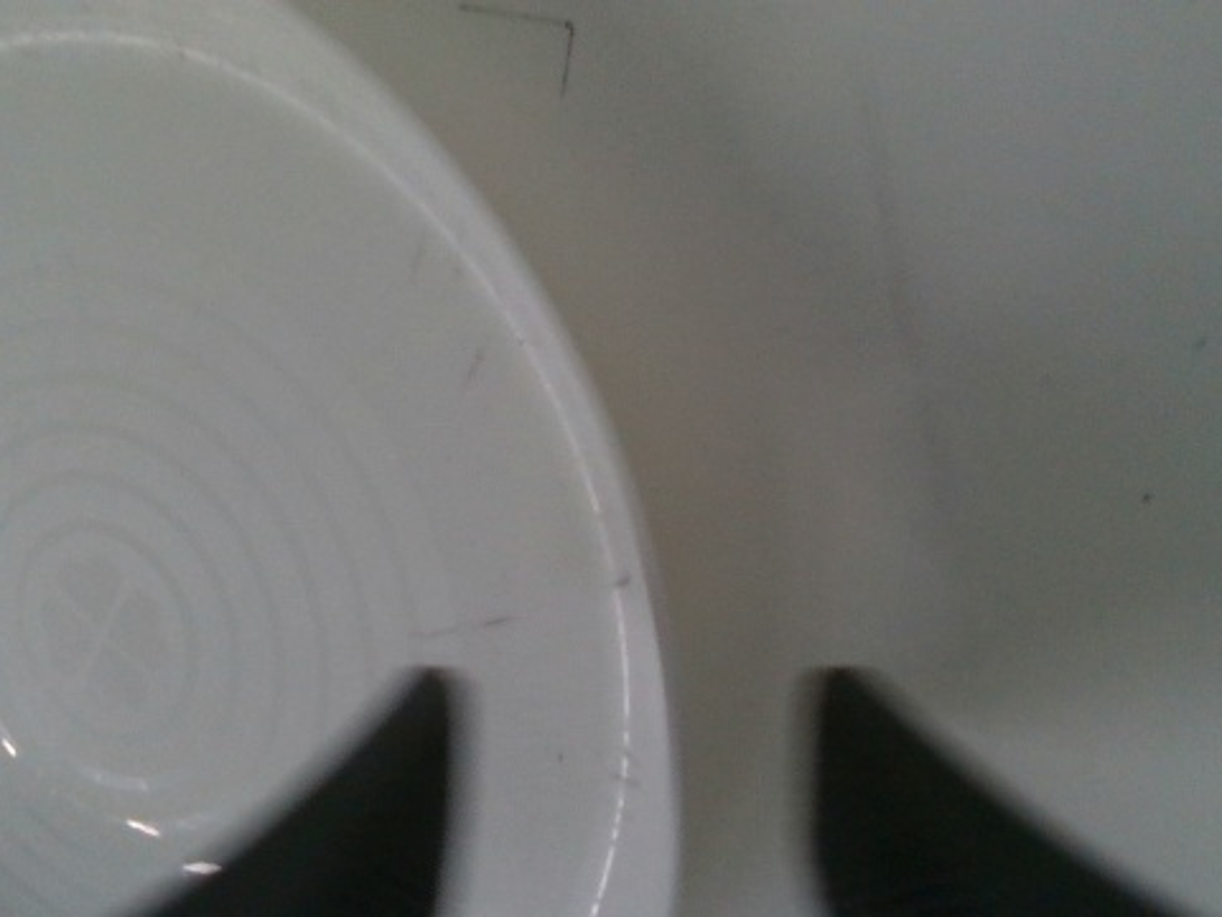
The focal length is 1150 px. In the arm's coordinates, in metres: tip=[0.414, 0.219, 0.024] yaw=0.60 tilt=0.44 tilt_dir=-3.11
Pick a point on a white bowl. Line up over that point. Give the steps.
White bowl: at (187, 459)
Spot straight below the gripper: (675, 714)
Offset right in the image ≈ -0.067 m
Offset up in the image ≈ 0.029 m
Image right, in the arm's axes = (cos(yaw), sin(yaw)) = (cos(0.60), sin(0.60)) = (0.825, 0.565)
Image up, in the arm's axes = (-sin(yaw), cos(yaw)) = (-0.565, 0.825)
Move = offset right × image right + offset up × image up = -0.067 × (0.825, 0.565) + 0.029 × (-0.565, 0.825) = (-0.072, -0.014) m
Target = tip + move = (0.414, 0.219) + (-0.072, -0.014) = (0.342, 0.205) m
Length of the move = √((-0.072)² + (-0.014)²) = 0.073 m
Already lined up (within 0.02 m)? 0.073 ≥ 0.02, so no
